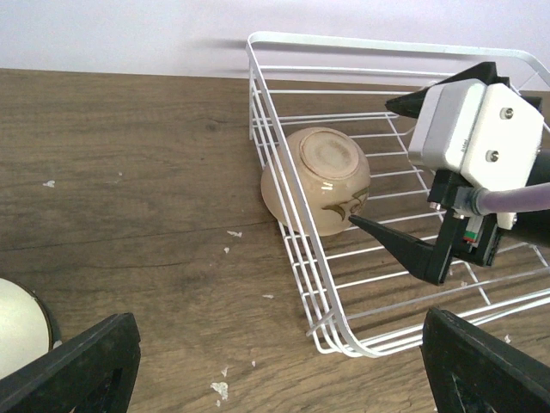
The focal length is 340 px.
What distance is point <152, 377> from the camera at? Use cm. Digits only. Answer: 26.0
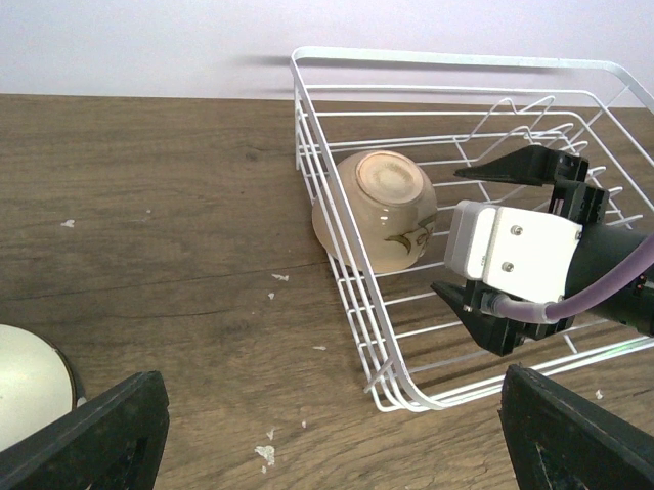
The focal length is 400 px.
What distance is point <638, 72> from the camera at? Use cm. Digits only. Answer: 58.5
